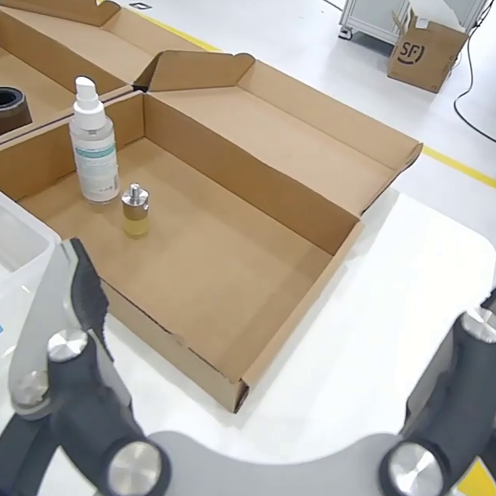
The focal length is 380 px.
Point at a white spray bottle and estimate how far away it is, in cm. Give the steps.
Location: (94, 142)
Opposite edges: (72, 143), (114, 136)
Size in the image = √((114 - 72)² + (143 - 136)²) = 43 px
Actual size ≈ 3.9 cm
Distance = focal length · actual size / size in the image = 380 · 3.9 / 43 = 34.5 cm
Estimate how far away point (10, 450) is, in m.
0.07
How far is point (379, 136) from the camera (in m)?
0.57
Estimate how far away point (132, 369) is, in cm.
30.4
